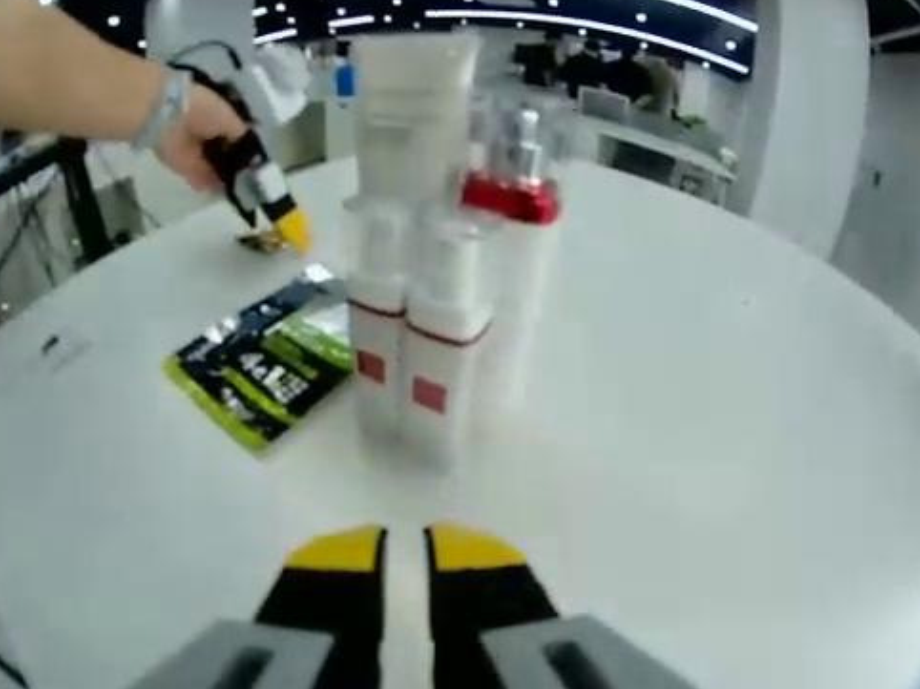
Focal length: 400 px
Would you mind estimating how wide the tall white bottle at pixel <449, 310> is? No need to be exact.
0.03 metres
